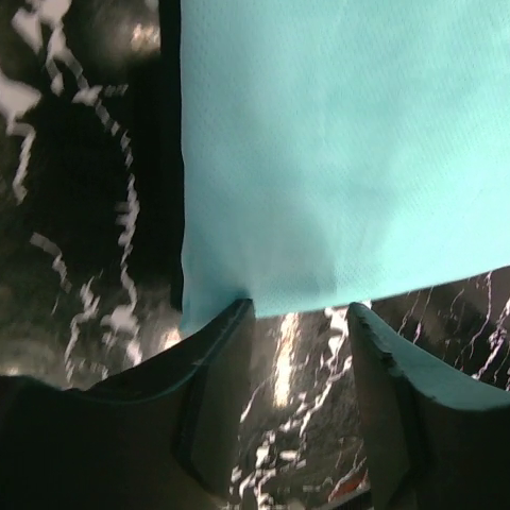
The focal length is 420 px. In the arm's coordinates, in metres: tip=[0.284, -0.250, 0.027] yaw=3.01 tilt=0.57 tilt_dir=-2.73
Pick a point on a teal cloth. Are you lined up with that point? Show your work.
Teal cloth: at (381, 148)
Spot straight below the gripper: (292, 304)
Offset right in the picture ≈ 0.033 m
Offset up in the picture ≈ 0.055 m
Picture right, in the arm's axes = (cos(yaw), sin(yaw)) = (cos(3.01), sin(3.01)) = (-0.991, 0.131)
Picture up, in the arm's axes = (-sin(yaw), cos(yaw)) = (-0.131, -0.991)
Move = offset right · picture right + offset up · picture up = 0.033 · (-0.991, 0.131) + 0.055 · (-0.131, -0.991) = (-0.040, -0.050) m
New position = tip + move = (0.284, -0.250) + (-0.040, -0.050) = (0.244, -0.300) m
Distance to move = √((-0.040)² + (-0.050)²) = 0.064 m
Lined up (within 0.02 m)? 0.064 ≥ 0.02, so no
